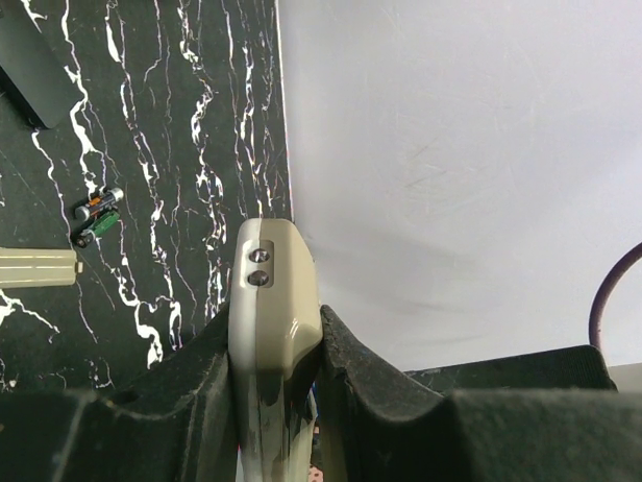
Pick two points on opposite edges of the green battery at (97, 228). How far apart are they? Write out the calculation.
True size ≈ 3.9 cm
Edges: (77, 245), (117, 212)
Size in pixels = sqrt((117 - 77)^2 + (245 - 212)^2) = 52 px
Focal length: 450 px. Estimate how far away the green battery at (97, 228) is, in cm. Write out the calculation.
Depth = focal length * true size / size in pixels = 450 * 3.9 / 52 = 33.8 cm
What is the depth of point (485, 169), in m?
0.661
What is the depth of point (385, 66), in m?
0.661
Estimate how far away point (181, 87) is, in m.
0.425
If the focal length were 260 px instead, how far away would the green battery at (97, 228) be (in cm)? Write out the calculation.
Depth = focal length * true size / size in pixels = 260 * 3.9 / 52 = 19.5 cm
